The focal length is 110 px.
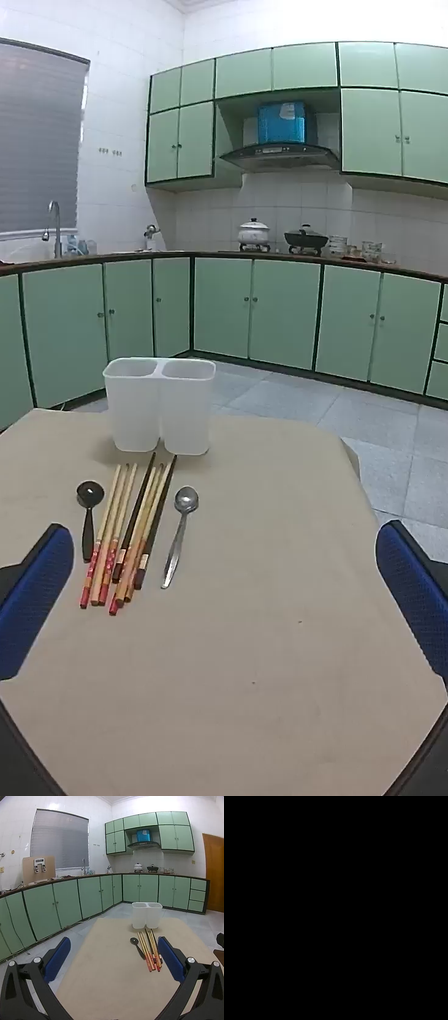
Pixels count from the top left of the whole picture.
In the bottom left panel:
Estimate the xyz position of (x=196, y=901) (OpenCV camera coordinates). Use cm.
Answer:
(178.1, -14.3, 171.7)

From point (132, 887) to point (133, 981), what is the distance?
2451mm

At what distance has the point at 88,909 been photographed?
6.016 ft

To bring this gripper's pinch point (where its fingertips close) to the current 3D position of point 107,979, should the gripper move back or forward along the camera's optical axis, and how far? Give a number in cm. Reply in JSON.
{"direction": "forward", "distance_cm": 12.7}

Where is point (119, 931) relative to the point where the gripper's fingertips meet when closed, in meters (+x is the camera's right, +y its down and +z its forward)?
(0.035, 0.080, 0.389)

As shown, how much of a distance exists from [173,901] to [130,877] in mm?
1175

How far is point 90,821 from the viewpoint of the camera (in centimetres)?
204.4

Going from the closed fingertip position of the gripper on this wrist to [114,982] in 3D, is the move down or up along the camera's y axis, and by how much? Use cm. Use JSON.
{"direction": "down", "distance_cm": 17.3}

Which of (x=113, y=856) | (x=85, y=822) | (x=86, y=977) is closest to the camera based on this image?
(x=86, y=977)

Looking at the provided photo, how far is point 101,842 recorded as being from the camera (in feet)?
8.303

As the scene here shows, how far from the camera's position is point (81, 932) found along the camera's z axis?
1.471 metres

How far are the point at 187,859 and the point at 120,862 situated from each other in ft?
6.492

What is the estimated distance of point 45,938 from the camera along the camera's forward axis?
1265 mm

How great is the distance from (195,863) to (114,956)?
2869mm

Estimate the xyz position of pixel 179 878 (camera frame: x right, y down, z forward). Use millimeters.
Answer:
(1391, -621, 1824)

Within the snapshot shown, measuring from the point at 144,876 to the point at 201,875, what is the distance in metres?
1.576

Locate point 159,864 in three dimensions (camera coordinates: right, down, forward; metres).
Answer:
(1.256, -1.146, 2.445)

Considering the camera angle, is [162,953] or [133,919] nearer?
[162,953]

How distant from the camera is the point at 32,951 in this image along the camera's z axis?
3.226 feet

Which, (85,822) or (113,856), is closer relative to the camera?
(85,822)

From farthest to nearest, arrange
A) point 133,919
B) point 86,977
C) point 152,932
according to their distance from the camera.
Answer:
point 133,919, point 152,932, point 86,977

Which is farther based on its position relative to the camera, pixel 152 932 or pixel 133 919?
pixel 133 919

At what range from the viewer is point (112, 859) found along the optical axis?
9.942ft

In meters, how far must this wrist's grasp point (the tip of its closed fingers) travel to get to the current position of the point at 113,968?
0.228

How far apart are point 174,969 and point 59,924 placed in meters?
1.575

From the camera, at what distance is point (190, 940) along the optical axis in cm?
37.1

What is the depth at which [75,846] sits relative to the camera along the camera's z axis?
1.934 metres
